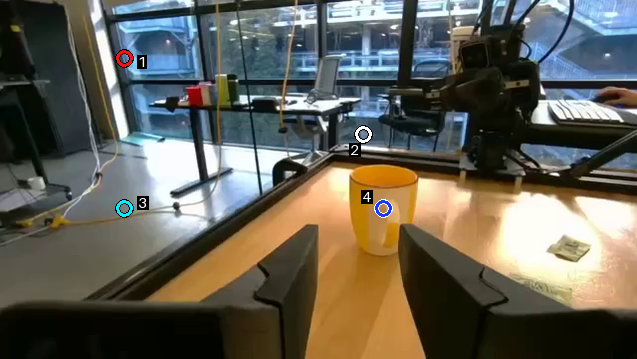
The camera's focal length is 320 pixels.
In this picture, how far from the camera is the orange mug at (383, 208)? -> About 0.38 m.
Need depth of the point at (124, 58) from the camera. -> Estimated at 4.08 m.
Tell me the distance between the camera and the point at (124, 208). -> Estimated at 2.61 m.
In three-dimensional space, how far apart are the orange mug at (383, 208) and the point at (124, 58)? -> That's roughly 4.79 m.
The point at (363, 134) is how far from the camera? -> Roughly 3.27 m.
